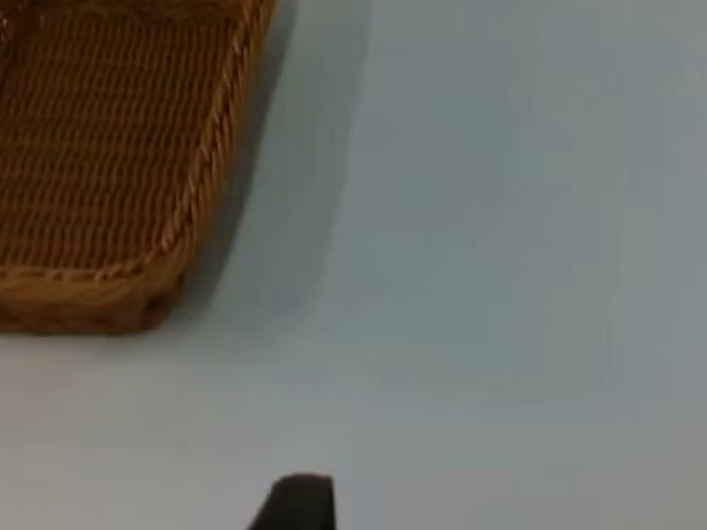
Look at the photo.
Q: The point at x=685, y=260 — depth? Roughly is fine.
A: 50 cm.
Q: Distance of the point at x=639, y=9 from the lens? Roughly is fine.
A: 63 cm.
Q: Looking at this photo, would you say the point at x=617, y=252 is nearer to the camera than the point at x=517, y=486? Answer yes or no.
A: No.
Q: Estimate the camera's range to the point at x=668, y=443. Roughly is fine.
A: 44 cm.
Q: Need depth of the point at x=685, y=170 from the camera. Roughly is fine.
A: 54 cm.
Q: How far into the scene is the point at x=524, y=518, counting from the camera? Roughly is fine.
A: 42 cm.
